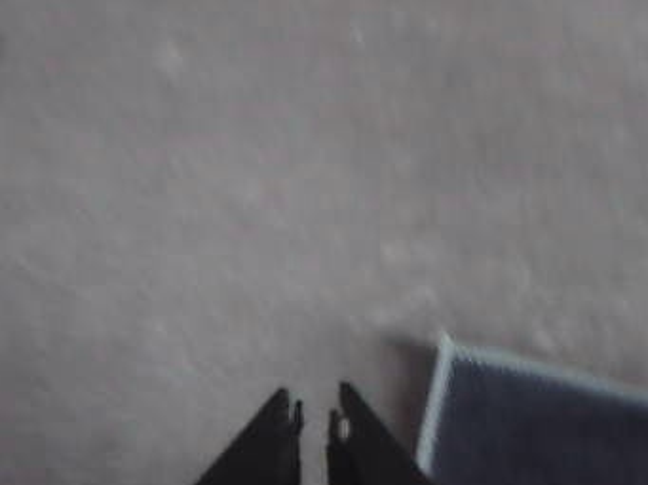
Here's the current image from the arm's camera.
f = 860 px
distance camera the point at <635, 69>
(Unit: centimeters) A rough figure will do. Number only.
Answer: 52
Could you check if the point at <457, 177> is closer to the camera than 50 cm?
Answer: yes
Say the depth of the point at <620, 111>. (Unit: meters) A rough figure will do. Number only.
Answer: 0.49
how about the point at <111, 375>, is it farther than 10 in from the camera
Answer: yes
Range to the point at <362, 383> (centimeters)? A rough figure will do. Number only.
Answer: 35
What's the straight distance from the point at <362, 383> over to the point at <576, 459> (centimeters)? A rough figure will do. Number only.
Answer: 9
